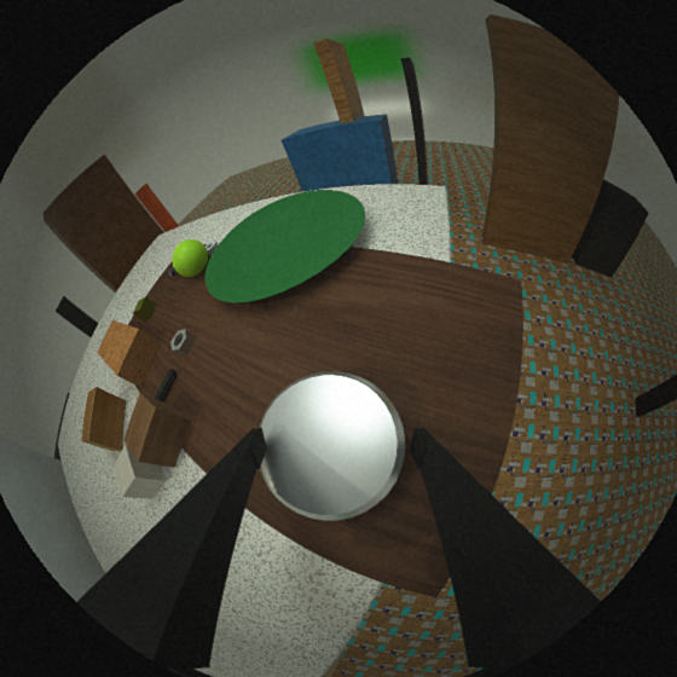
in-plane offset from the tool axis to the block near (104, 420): Left: 29.9cm, down: 6.6cm
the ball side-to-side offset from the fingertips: Left: 20.2cm
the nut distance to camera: 21.5cm
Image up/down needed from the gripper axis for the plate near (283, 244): Up
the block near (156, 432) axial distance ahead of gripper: 1.9cm
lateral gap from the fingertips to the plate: Left: 6.7cm
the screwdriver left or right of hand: Left
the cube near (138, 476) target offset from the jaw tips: Left: 17.9cm, down: 7.0cm, back: 1.0cm
